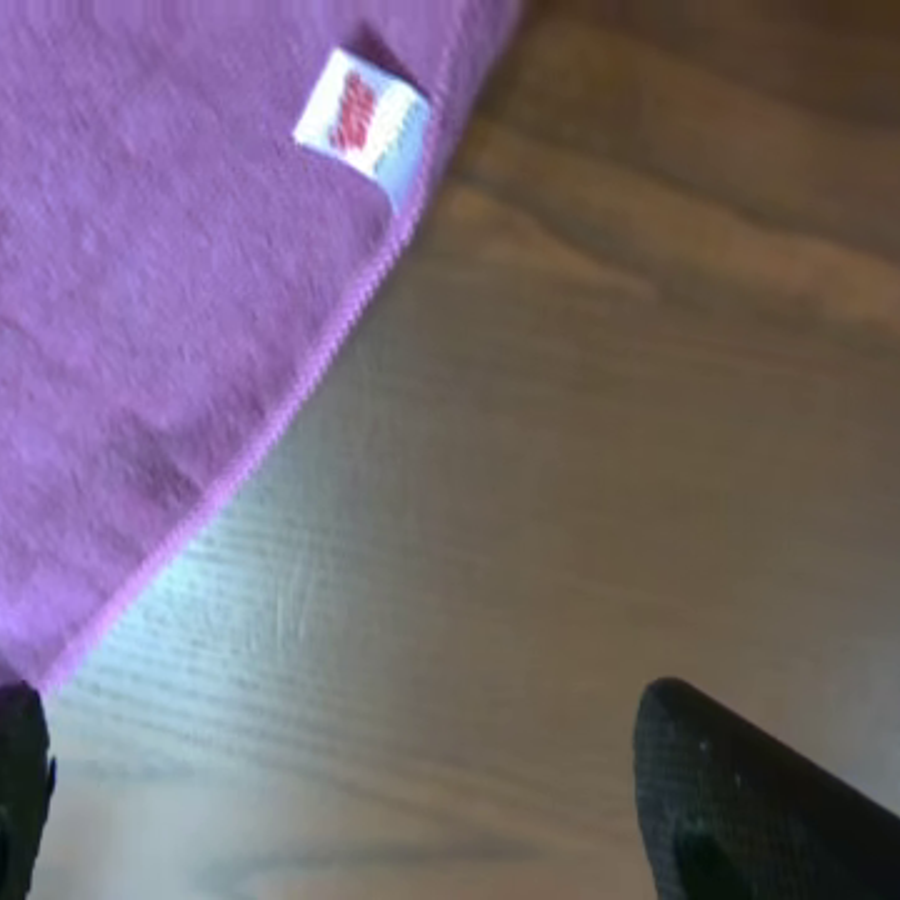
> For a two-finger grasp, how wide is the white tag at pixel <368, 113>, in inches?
I'd say 1.1 in.
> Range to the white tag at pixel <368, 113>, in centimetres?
About 17.9 cm from the camera.
